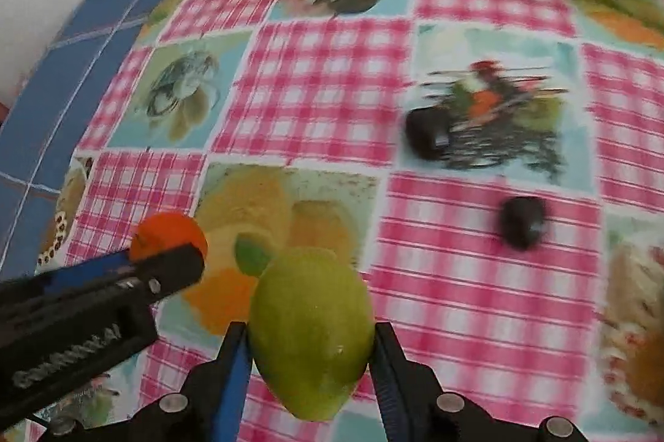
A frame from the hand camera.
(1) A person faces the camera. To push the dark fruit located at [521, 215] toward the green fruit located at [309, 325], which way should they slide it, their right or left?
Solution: Right
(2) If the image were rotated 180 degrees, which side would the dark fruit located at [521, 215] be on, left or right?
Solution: Left
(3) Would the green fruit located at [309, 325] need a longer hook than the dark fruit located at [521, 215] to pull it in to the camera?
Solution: No
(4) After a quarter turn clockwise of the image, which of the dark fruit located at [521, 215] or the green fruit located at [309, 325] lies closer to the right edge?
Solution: The dark fruit
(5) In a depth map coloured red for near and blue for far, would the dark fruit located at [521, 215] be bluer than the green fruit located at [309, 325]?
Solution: Yes
